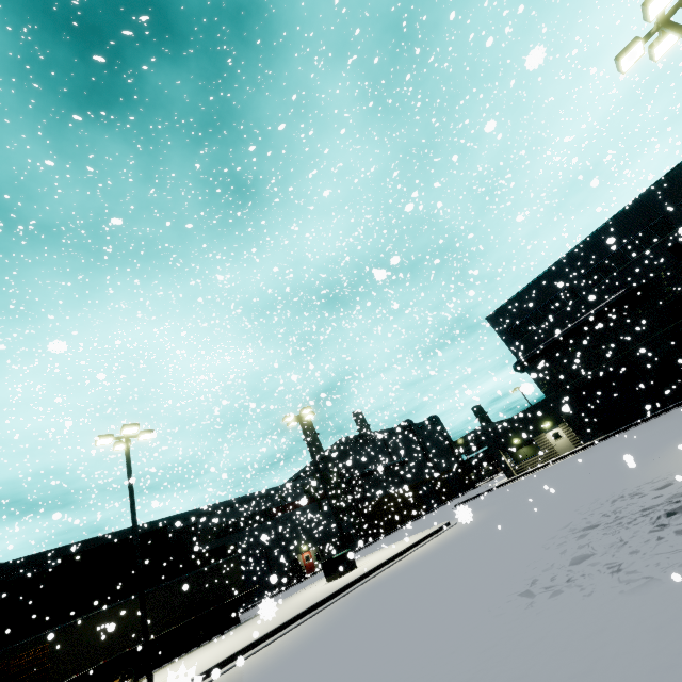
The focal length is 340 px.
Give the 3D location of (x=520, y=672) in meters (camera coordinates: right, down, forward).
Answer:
(1.74, 3.21, 3.30)

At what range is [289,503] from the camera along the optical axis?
45.6 metres

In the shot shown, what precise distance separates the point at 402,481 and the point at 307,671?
58.8m

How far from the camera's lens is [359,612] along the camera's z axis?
30.7 ft

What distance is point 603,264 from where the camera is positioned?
30516 mm

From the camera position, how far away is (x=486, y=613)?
5086 mm

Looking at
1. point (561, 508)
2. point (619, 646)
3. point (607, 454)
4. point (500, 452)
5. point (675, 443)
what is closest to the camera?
point (619, 646)

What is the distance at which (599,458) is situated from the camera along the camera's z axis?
688 inches

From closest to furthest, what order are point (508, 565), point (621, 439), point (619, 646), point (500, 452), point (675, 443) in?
point (619, 646) → point (508, 565) → point (675, 443) → point (621, 439) → point (500, 452)

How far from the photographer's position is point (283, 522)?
4331 centimetres

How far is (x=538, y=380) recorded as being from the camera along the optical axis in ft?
110

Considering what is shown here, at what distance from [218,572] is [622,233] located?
4157cm

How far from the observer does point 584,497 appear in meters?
9.95

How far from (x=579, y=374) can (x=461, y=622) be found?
32.9 metres

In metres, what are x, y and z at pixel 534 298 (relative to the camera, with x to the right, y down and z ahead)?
(19.46, -4.24, 34.31)

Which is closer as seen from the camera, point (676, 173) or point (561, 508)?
point (561, 508)

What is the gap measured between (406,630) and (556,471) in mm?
20362

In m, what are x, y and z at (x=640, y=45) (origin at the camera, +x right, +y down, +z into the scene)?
(8.93, -8.80, 10.15)

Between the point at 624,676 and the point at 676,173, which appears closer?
the point at 624,676

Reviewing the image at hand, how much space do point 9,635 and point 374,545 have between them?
3299cm

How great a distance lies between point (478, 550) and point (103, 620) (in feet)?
69.2

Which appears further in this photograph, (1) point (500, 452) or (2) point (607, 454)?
(1) point (500, 452)

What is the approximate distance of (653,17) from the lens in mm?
9562
